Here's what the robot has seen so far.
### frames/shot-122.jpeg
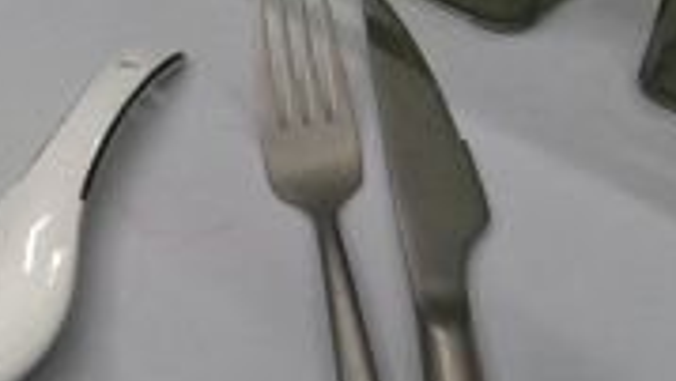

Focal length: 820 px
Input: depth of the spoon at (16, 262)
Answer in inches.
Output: 6.9 in
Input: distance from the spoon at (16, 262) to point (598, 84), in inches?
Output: 5.9 in
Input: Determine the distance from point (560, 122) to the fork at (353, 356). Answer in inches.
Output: 3.4 in
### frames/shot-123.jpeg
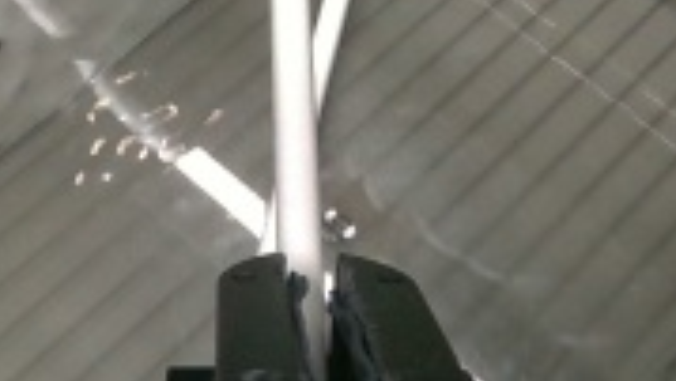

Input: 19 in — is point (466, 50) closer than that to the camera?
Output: Yep
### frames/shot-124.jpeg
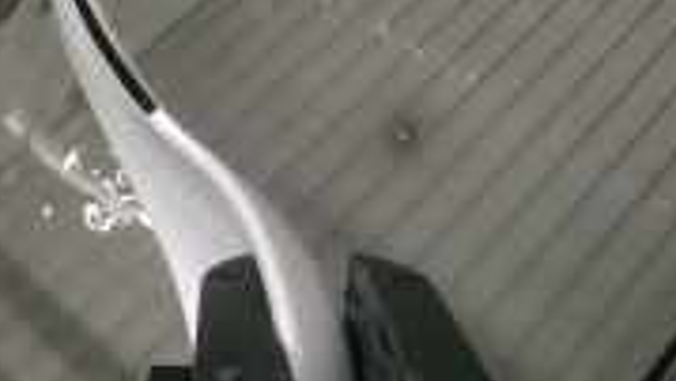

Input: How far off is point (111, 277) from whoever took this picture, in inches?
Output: 7.7 in
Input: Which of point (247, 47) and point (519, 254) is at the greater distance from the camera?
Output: Point (247, 47)
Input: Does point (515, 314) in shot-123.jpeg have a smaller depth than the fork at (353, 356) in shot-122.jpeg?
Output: Nope
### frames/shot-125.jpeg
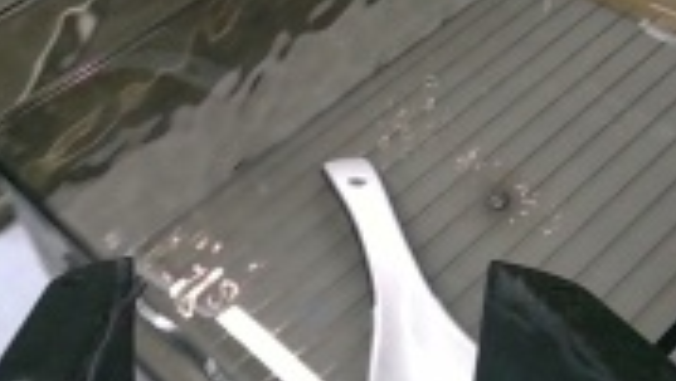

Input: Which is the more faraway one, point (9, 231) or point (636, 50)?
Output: Point (636, 50)
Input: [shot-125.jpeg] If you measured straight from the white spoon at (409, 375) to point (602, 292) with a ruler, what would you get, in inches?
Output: 2.8 in
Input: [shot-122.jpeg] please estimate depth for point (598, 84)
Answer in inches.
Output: 8.7 in
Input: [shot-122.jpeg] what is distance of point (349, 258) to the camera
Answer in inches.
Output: 7.2 in
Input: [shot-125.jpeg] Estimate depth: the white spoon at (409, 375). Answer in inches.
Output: 8.8 in
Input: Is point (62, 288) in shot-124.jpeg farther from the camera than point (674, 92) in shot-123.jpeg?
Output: Nope
